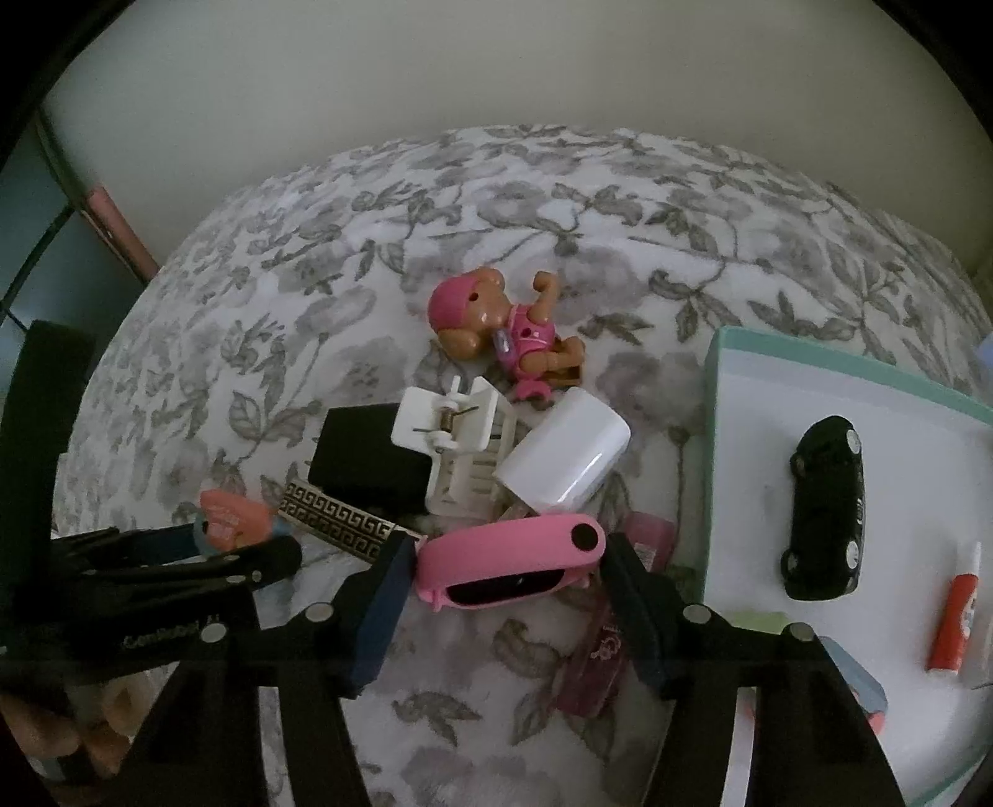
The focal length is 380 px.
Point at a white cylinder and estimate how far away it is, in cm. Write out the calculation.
Pixel: (565, 460)
Edge pixels: (525, 503), (611, 408)
Size in pixels = √((611 - 525)² + (503 - 408)²) = 128 px
Actual size ≈ 4.2 cm
Distance = focal length × actual size / size in pixels = 380 × 4.2 / 128 = 12.5 cm
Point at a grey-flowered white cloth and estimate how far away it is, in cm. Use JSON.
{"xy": [559, 205], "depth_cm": 23.8}
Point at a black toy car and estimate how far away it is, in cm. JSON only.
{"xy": [826, 506], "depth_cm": 10.4}
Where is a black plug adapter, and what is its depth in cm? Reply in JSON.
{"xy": [367, 460], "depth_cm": 14.6}
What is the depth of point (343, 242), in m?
0.26
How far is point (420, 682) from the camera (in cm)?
13.0
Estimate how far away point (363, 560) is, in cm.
14.2
